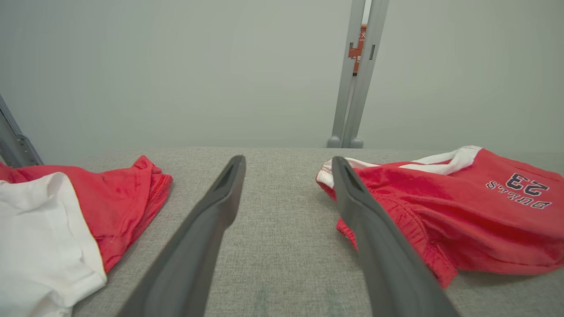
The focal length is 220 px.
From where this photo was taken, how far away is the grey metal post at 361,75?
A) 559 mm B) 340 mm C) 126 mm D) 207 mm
A
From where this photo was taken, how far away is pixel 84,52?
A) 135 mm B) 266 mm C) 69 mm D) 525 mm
D
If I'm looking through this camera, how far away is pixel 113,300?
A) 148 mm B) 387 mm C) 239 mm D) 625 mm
A
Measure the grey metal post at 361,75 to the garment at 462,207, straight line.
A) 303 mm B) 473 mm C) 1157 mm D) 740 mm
B
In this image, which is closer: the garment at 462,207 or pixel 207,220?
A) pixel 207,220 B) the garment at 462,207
A
